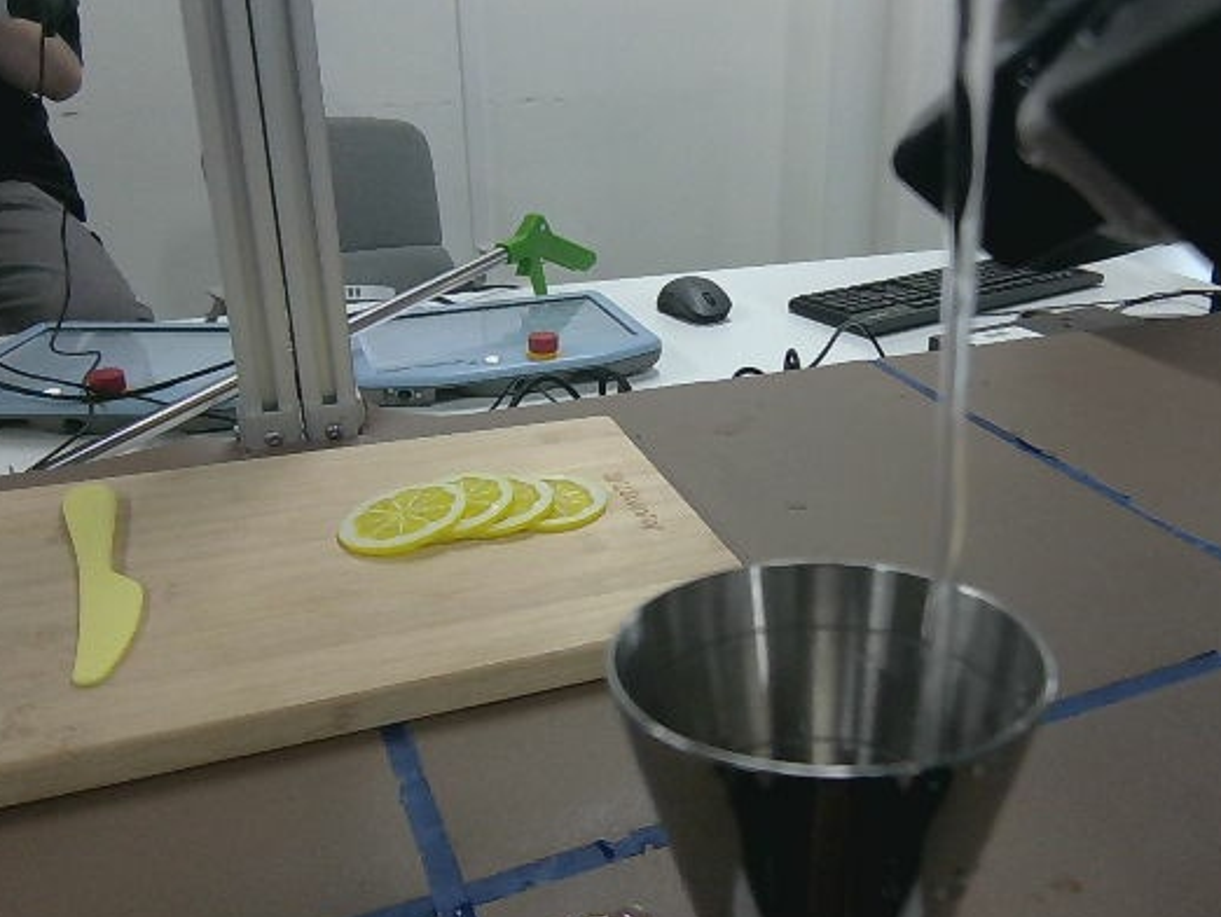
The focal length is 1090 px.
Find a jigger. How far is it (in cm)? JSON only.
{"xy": [829, 735], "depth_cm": 16.2}
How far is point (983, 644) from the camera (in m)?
0.149
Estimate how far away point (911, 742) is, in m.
0.158
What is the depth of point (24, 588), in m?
0.450
